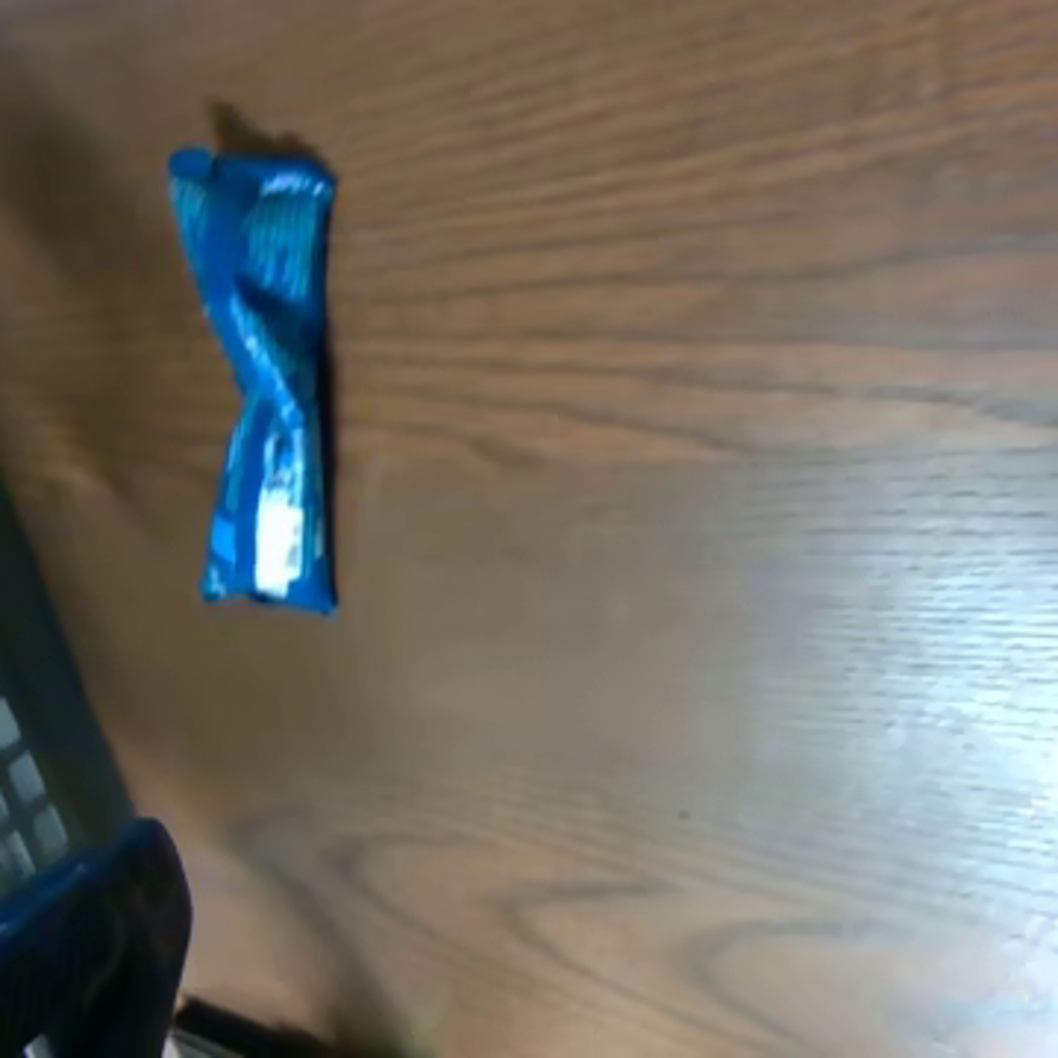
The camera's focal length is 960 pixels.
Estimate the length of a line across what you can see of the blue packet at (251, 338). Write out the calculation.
True size ≈ 17.4 cm
Endpoints: (251, 157), (251, 598)
Size in the image = 598 - 157 = 441 px
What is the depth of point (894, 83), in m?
0.237
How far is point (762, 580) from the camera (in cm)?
31.2
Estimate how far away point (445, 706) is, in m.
0.415
